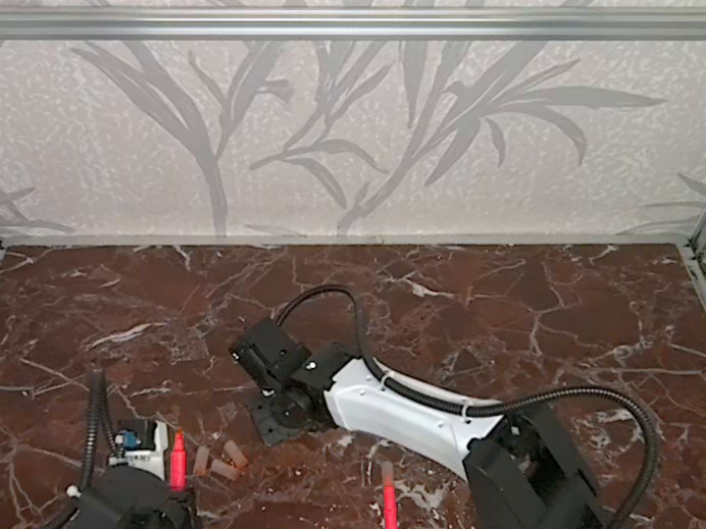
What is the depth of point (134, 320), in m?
1.136
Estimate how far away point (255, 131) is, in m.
1.123
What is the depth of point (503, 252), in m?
1.233
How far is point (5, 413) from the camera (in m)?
1.034
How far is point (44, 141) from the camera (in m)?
1.128
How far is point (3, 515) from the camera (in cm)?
93.7
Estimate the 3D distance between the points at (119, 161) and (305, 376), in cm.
57.7
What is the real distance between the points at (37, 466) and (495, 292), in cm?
71.6
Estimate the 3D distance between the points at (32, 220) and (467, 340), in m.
0.736
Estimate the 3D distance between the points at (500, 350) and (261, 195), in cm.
44.9
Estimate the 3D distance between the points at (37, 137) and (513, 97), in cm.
70.5
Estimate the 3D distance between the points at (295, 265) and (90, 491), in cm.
67.0
